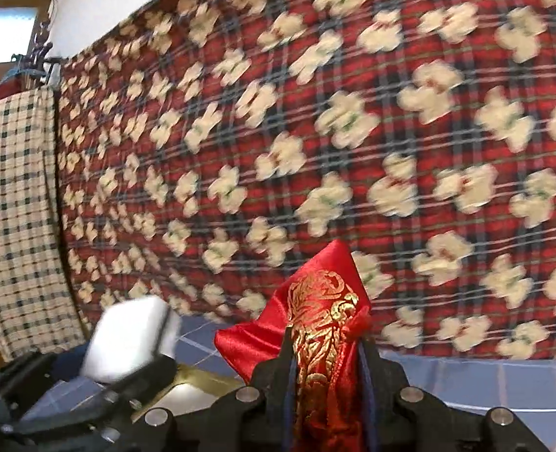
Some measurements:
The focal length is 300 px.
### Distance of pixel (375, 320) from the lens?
approximately 39.8 cm

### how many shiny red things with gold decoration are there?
there is one shiny red thing with gold decoration.

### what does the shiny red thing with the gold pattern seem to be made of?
satin-like fabric

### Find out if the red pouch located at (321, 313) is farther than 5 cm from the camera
yes

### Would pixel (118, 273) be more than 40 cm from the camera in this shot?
yes

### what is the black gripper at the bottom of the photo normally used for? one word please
grasping

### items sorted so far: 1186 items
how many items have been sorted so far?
1186 items have been sorted so far.

